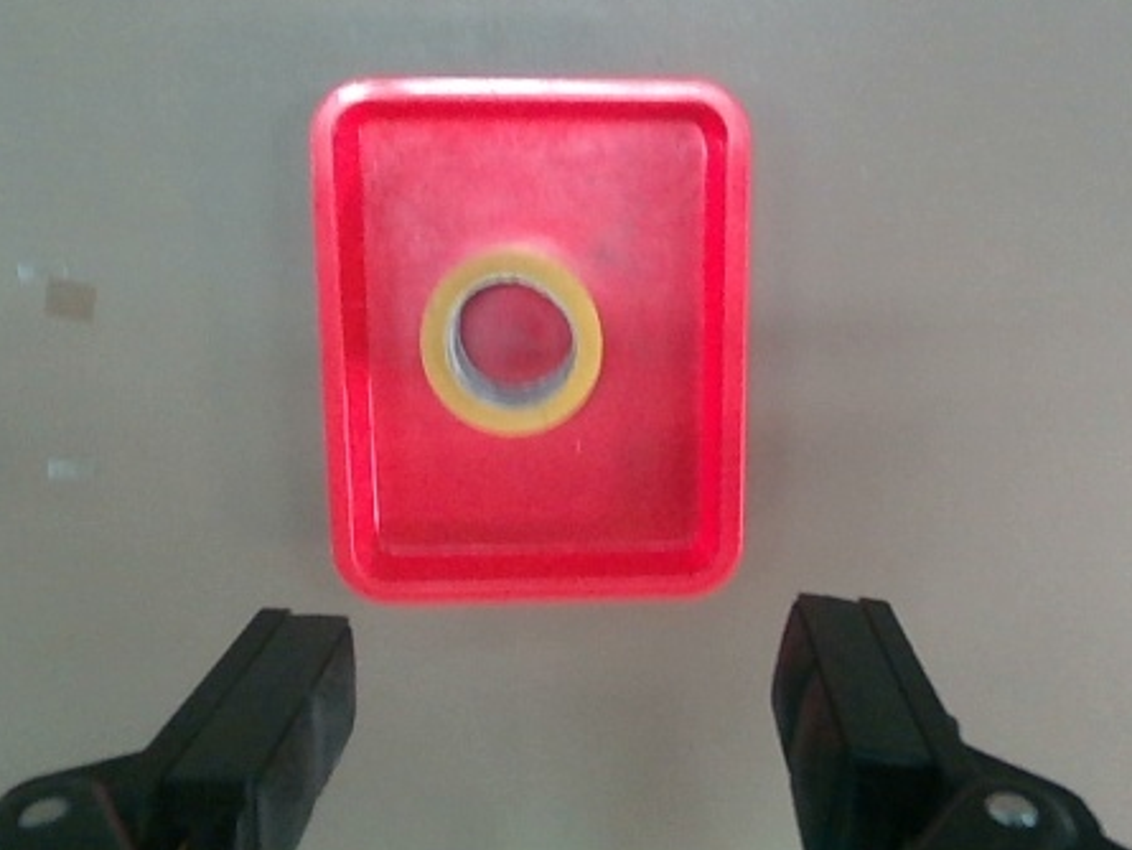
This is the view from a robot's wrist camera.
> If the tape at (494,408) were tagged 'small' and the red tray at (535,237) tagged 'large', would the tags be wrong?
no
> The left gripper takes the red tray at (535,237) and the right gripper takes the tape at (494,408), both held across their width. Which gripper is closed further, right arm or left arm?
right arm
